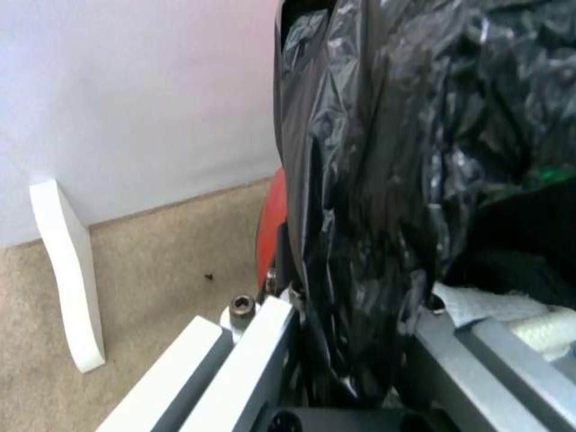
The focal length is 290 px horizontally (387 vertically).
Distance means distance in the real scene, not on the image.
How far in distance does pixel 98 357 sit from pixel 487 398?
401mm

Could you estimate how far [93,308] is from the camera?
357 mm

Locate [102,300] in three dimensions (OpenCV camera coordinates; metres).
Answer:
(-0.245, 0.084, 0.384)

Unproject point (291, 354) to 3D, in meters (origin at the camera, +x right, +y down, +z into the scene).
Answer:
(0.001, 0.030, 0.085)

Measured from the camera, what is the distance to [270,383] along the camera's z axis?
2.88 inches

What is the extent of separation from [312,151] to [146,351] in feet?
1.240

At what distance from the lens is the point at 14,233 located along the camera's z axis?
1.100ft

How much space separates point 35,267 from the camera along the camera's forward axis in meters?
0.379

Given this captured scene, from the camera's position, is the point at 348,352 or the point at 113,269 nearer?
the point at 348,352

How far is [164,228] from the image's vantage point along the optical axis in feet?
1.424

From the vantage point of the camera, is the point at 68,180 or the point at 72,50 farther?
the point at 68,180

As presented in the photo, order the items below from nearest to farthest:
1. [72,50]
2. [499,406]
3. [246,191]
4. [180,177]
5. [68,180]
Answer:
[499,406], [72,50], [68,180], [180,177], [246,191]

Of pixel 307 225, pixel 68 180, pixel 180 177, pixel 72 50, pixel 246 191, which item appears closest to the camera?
pixel 307 225

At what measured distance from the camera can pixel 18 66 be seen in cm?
21.0

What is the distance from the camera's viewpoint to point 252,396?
0.212 ft

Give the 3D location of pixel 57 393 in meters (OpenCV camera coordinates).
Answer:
(-0.266, 0.154, 0.335)

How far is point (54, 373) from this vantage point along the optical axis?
0.341 meters

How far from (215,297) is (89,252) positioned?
0.566 feet

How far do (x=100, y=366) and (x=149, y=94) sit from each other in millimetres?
258

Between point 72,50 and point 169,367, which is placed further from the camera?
point 72,50

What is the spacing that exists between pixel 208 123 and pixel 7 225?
233 millimetres

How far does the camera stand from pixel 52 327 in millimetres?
358

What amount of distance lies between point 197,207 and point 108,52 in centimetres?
23.9
